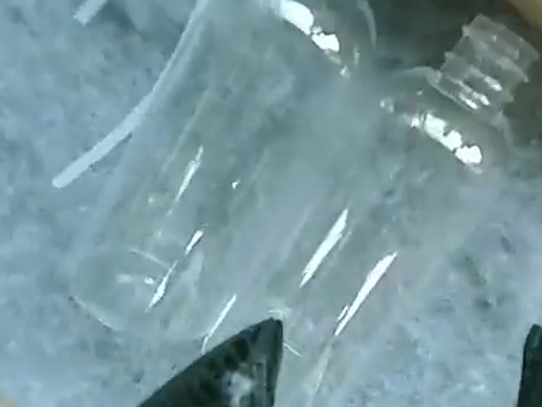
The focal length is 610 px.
Q: Compare the depth of the spot at pixel (399, 214) and the spot at pixel (143, 391); which is closer to the camera? Use a full sentence.
A: Measured from the camera, the closer of the spot at pixel (399, 214) and the spot at pixel (143, 391) is the spot at pixel (399, 214).
Q: Which sits closer to the camera, the spot at pixel (422, 165) or the spot at pixel (11, 346), in this frame? Use a full sentence.
A: Of the spot at pixel (422, 165) and the spot at pixel (11, 346), nearest the camera position is the spot at pixel (422, 165).
Q: Could you estimate how far the spot at pixel (538, 2) is from the camera? A rough figure will do. Use a full sentence.
A: Measured from the camera, the spot at pixel (538, 2) is 123 mm away.
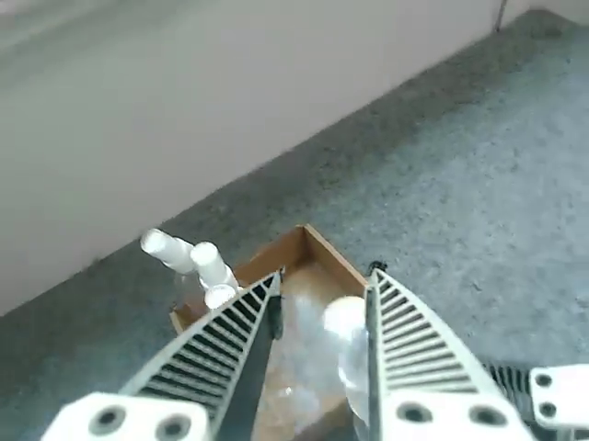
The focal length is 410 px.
Q: Compare the depth of the spot at pixel (587, 141) and the spot at pixel (537, 262); which is closer to the camera? Use a full sentence.
A: Measured from the camera, the closer of the spot at pixel (587, 141) and the spot at pixel (537, 262) is the spot at pixel (537, 262).
Q: Which sits closer to the camera, the spot at pixel (465, 242) or the spot at pixel (290, 382), in this frame? Use a full sentence.
A: Of the spot at pixel (465, 242) and the spot at pixel (290, 382), nearest the camera position is the spot at pixel (290, 382).
Q: Could you estimate how far the spot at pixel (575, 265) is from the camera? A rough figure will do. Use a full sentence.
A: Measured from the camera, the spot at pixel (575, 265) is 356 mm away.
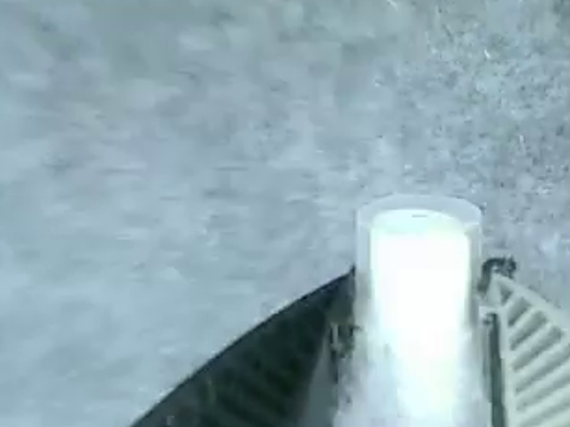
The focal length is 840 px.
Q: Compare the depth of the spot at pixel (427, 221) and the spot at pixel (414, 12); which is closer to the camera? Use a full sentence.
A: Measured from the camera, the closer of the spot at pixel (427, 221) and the spot at pixel (414, 12) is the spot at pixel (427, 221).
Q: Which sits closer to the camera, the spot at pixel (234, 51) or the spot at pixel (461, 374), in this frame? Use a full sentence.
A: Of the spot at pixel (234, 51) and the spot at pixel (461, 374), nearest the camera position is the spot at pixel (461, 374).
Q: Could you estimate how far the spot at pixel (388, 86) is from the camera? A rough figure will do. Use a full sentence.
A: Measured from the camera, the spot at pixel (388, 86) is 169 mm away.
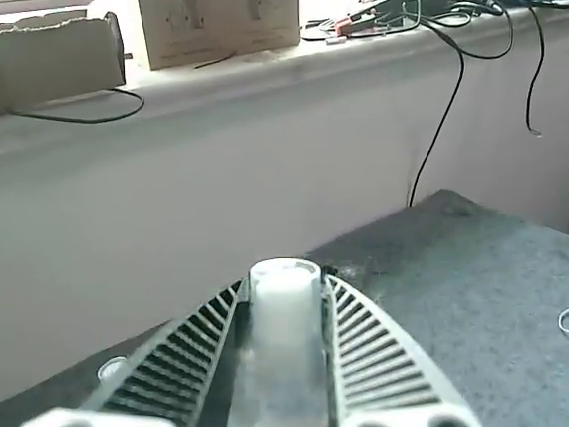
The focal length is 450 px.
Q: Compare the depth of the spot at pixel (149, 59) and the spot at pixel (506, 299); which is closer to the camera? Use a full sentence.
A: Measured from the camera, the closer of the spot at pixel (149, 59) and the spot at pixel (506, 299) is the spot at pixel (149, 59).
Q: Which sits closer to the camera, the spot at pixel (224, 359) or the spot at pixel (18, 170), in this frame? Use a full sentence.
A: Of the spot at pixel (224, 359) and the spot at pixel (18, 170), nearest the camera position is the spot at pixel (224, 359).
Q: Could you estimate how far the spot at pixel (143, 33) is from the camera? A rough figure will do. Use a full sentence.
A: Measured from the camera, the spot at pixel (143, 33) is 409 mm away.
